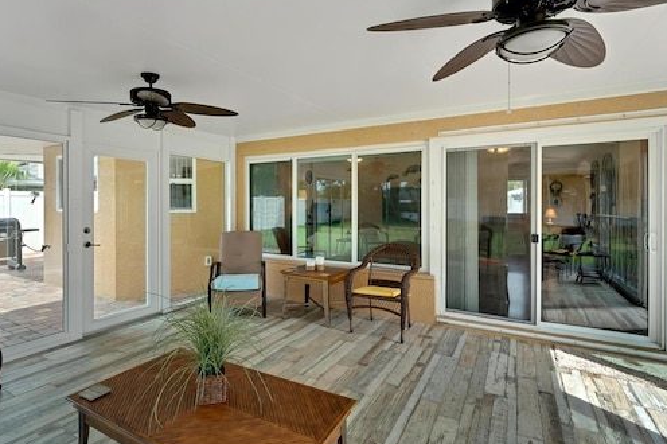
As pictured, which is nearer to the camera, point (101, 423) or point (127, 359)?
point (101, 423)

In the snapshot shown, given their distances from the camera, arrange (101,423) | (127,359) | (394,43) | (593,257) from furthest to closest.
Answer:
1. (593,257)
2. (127,359)
3. (394,43)
4. (101,423)

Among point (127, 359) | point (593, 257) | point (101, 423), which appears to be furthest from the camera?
point (593, 257)

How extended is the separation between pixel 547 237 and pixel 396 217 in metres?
1.62

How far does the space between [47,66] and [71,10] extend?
1.02 metres

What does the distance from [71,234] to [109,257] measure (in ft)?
1.83

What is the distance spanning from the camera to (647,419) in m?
2.47

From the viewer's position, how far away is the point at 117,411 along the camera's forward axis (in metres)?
1.57

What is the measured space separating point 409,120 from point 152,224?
11.2 ft

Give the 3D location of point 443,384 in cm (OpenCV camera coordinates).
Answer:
(83, 124, 285)

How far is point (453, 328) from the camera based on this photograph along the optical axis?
13.2ft

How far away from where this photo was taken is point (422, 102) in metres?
3.77

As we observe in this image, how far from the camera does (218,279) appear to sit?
4.29 metres

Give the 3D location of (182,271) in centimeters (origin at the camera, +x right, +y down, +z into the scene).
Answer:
(-211, 67, 482)

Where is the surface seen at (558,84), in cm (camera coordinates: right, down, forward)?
(198, -123, 321)

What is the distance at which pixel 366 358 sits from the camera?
3264mm

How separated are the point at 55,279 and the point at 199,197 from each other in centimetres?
206

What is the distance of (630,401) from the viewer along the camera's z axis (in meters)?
2.67

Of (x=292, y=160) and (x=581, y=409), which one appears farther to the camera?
(x=292, y=160)

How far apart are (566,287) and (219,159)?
4.71m

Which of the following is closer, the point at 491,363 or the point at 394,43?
the point at 394,43

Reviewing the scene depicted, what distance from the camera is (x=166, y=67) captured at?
8.33 feet

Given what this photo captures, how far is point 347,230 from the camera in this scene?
489 cm
